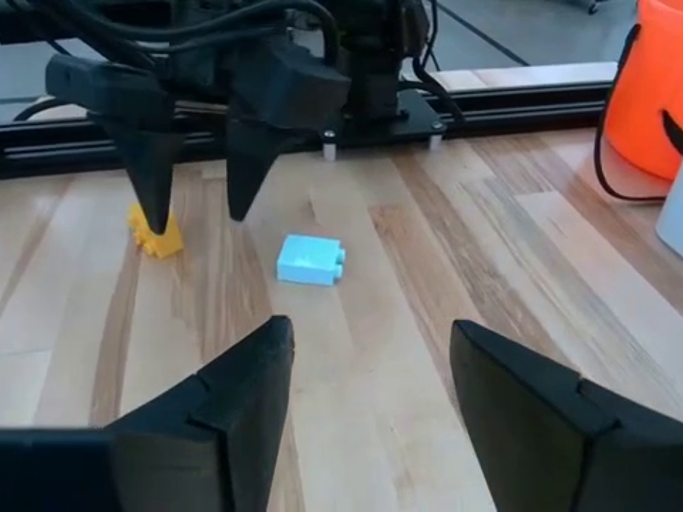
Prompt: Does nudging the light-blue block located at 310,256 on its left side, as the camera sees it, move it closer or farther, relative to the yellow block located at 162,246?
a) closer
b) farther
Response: b)

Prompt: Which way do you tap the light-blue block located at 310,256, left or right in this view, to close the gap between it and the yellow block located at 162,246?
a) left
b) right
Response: a)

